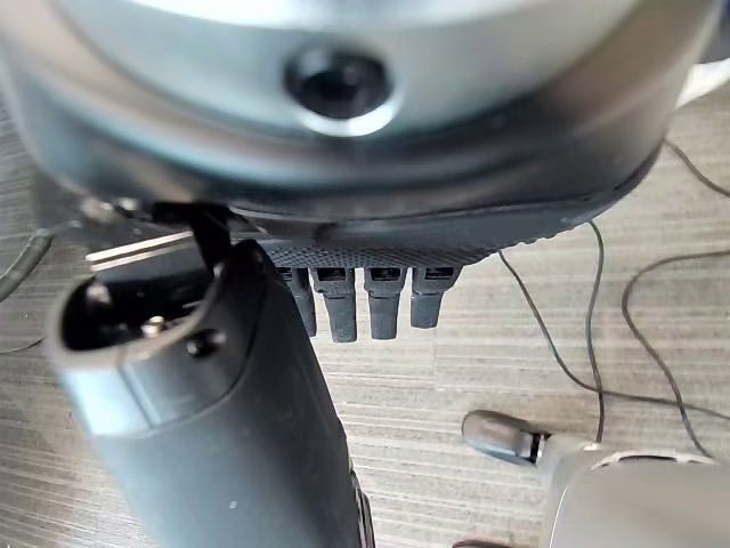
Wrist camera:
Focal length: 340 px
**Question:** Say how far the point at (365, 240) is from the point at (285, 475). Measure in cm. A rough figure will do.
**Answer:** About 5 centimeters apart.

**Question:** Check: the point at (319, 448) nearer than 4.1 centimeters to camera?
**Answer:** nope

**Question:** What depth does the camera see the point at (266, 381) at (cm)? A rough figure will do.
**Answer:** Depth: 5 centimeters.

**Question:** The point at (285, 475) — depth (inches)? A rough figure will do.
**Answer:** The camera is 2 inches from the point at (285, 475).

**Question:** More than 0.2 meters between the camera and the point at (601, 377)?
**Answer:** yep

